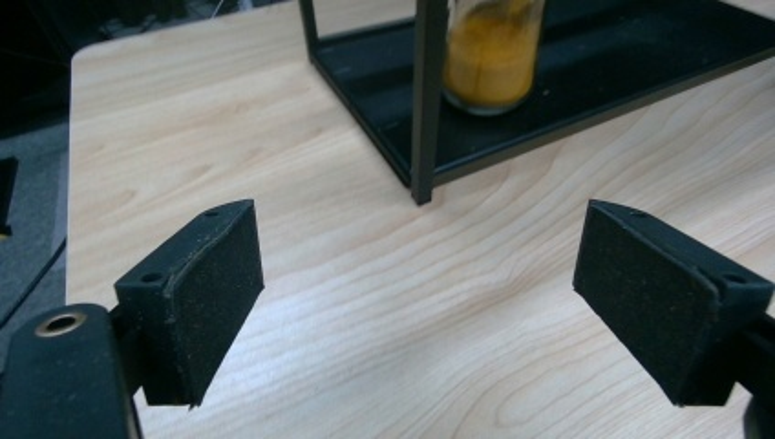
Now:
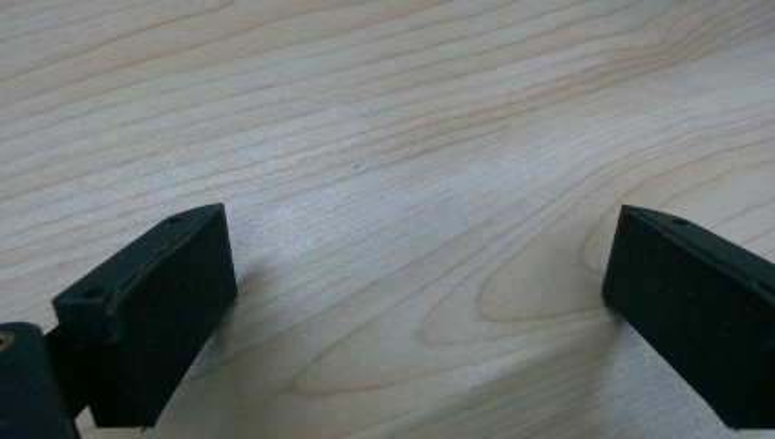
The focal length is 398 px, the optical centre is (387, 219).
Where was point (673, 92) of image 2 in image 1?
[513, 316]
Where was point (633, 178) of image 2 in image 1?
[487, 382]
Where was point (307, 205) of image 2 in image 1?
[285, 420]
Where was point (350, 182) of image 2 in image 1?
[311, 400]
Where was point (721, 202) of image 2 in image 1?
[540, 395]
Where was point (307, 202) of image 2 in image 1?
[285, 417]
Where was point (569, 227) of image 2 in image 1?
[446, 423]
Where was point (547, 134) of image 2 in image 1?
[434, 355]
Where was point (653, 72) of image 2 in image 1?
[501, 301]
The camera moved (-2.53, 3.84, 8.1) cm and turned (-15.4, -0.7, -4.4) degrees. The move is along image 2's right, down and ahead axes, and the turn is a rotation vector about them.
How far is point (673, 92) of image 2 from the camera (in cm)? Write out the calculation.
Same point in image 1: (513, 316)
Lens distortion: small
Without the rotation = (513, 316) rotated by (15.4, 0.7, 4.4) degrees = (511, 217)
Disparity in x = 511 - 673 = -162 px
Pixels from centre = 511 - 387 = 124 px
Depth = (focal length * move right - pixels from centre * move ahead) / disparity = (398 * (-2.53) - 124 * 8.1) / (-162) = (-1006.94 - 1004.4) / (-162) = -2011.34 / (-162) = 12.4 cm
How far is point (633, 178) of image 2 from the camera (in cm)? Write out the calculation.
Same point in image 1: (487, 382)
Lens distortion: small
Without the rotation = (487, 382) rotated by (15.4, 0.7, 4.4) degrees = (477, 274)
Disparity in x = 477 - 633 = -156 px
Pixels from centre = 477 - 387 = 90 px
Depth = (focal length * move right - pixels from centre * move ahead) / disparity = (398 * (-2.53) - 90 * 8.1) / (-156) = (-1006.94 - 729) / (-156) = -1735.94 / (-156) = 11.1 cm
